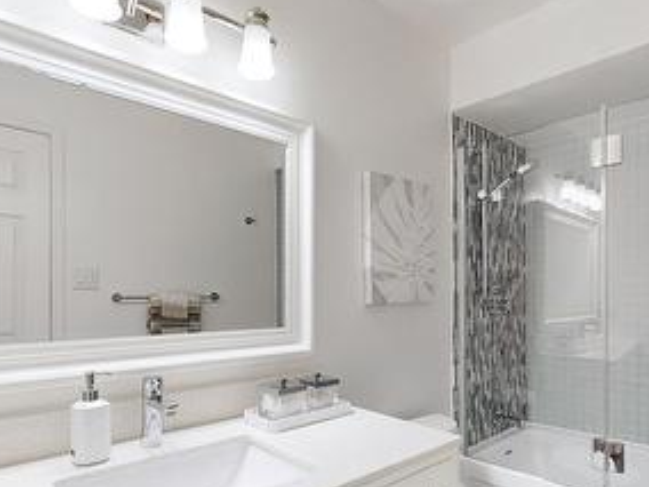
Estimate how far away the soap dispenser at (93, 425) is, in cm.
99.2
